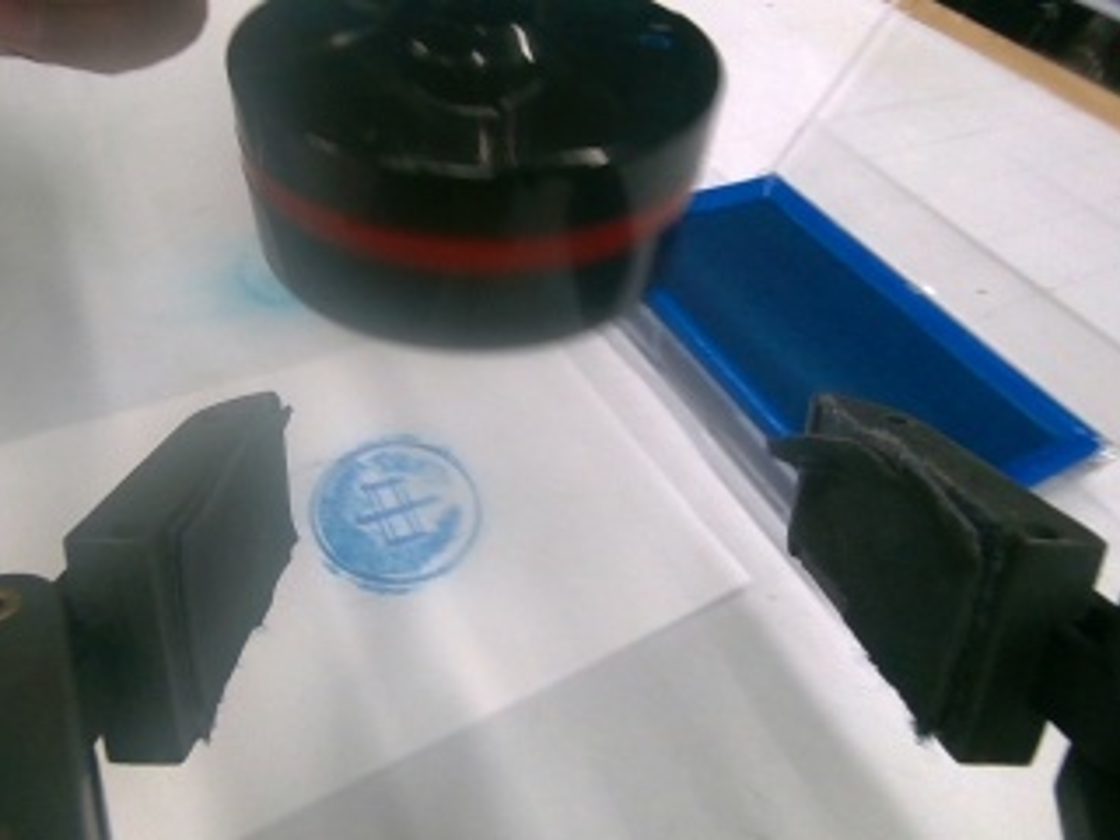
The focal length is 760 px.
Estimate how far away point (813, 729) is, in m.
0.15
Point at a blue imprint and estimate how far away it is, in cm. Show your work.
Pixel: (393, 512)
Edges: (313, 514), (477, 514)
Span in the image = 477 - 313 = 164 px
Actual span ≈ 3.8 cm
Distance = focal length * actual span / span in the image = 760 * 3.8 / 164 = 17.6 cm
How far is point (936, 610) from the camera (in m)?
0.08
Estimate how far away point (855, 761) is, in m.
0.15
